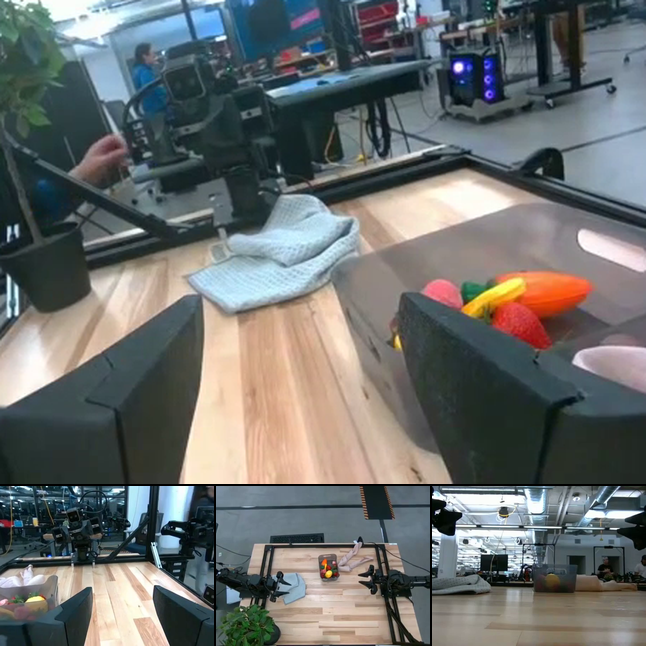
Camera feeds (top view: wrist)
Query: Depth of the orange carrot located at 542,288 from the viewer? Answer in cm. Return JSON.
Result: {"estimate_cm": 34.9}
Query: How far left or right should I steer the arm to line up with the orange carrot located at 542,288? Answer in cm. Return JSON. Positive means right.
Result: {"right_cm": 20.4}
